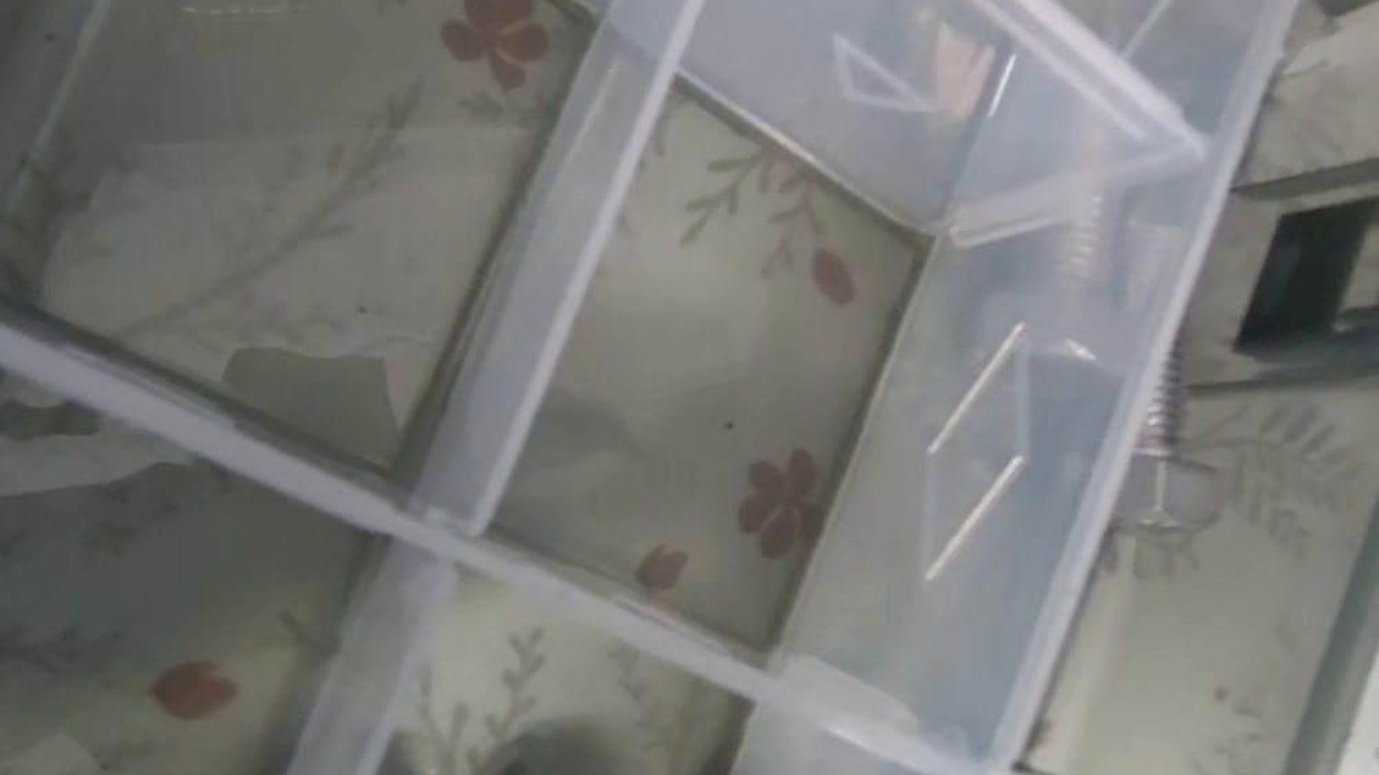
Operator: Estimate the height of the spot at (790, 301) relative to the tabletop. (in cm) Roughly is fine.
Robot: 0 centimeters
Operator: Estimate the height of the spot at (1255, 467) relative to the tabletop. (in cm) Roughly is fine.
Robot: 3 centimeters
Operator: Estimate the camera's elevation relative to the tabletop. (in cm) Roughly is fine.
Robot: 14 centimeters
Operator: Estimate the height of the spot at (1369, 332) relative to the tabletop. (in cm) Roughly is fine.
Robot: 4 centimeters
